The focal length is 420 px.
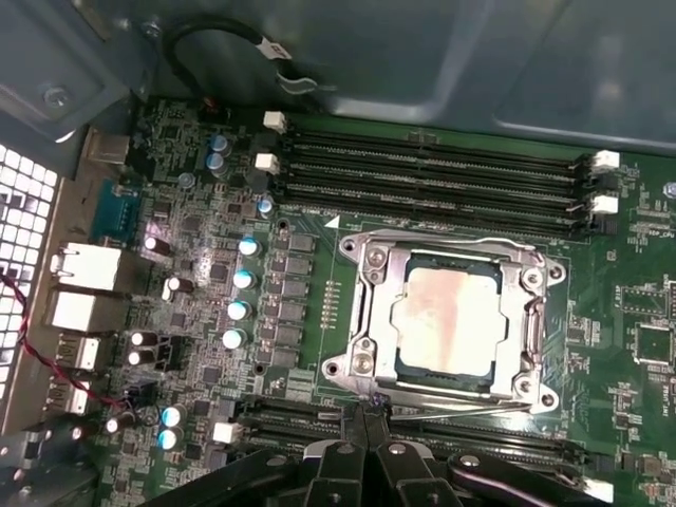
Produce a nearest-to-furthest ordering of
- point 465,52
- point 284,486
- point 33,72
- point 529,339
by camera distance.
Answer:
point 284,486 < point 33,72 < point 465,52 < point 529,339

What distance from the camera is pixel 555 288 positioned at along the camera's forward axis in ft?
0.622

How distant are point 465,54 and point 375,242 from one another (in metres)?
0.084

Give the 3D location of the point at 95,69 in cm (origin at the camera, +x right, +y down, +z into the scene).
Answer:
(-8.1, -6.4, 14.0)

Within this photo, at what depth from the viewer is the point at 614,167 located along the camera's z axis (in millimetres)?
181

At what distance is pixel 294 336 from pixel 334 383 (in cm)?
2.8

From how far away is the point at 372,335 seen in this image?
0.182m

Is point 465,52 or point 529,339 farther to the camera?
point 529,339

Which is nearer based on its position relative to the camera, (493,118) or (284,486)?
(284,486)

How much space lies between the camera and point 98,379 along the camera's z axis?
181 mm

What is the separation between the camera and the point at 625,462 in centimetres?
17.6

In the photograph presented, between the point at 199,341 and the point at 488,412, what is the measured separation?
0.132 m

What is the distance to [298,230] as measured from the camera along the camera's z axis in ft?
0.648

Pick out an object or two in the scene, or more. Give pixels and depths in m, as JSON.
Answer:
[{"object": "cpu", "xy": [444, 318], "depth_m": 0.181}]

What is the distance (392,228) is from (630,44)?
0.354ft

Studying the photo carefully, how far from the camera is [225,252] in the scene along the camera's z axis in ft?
0.644

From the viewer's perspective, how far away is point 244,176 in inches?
7.96

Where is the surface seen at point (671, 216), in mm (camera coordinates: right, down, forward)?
(157, -20, 194)
